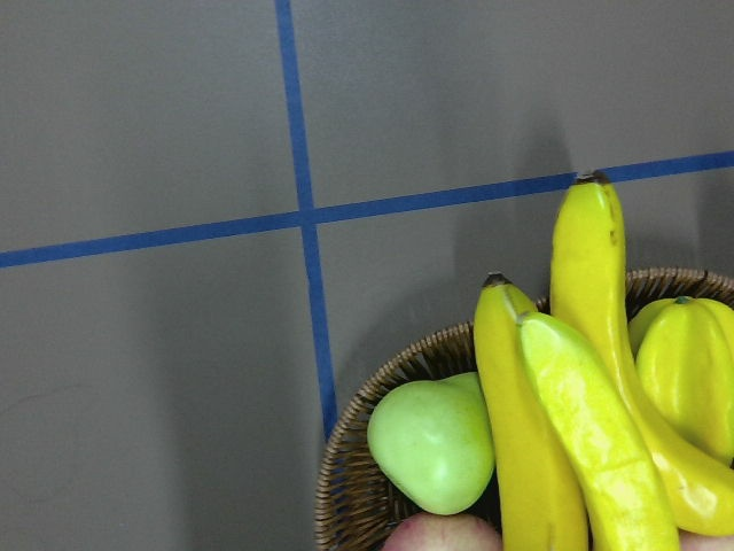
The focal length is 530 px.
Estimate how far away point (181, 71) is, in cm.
35.2
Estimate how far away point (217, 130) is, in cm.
35.1
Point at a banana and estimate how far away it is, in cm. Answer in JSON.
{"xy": [541, 499], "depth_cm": 25.1}
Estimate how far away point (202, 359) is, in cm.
35.0
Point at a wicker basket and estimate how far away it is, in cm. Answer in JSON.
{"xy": [360, 505], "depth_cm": 32.0}
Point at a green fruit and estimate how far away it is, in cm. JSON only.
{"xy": [429, 435], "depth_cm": 26.8}
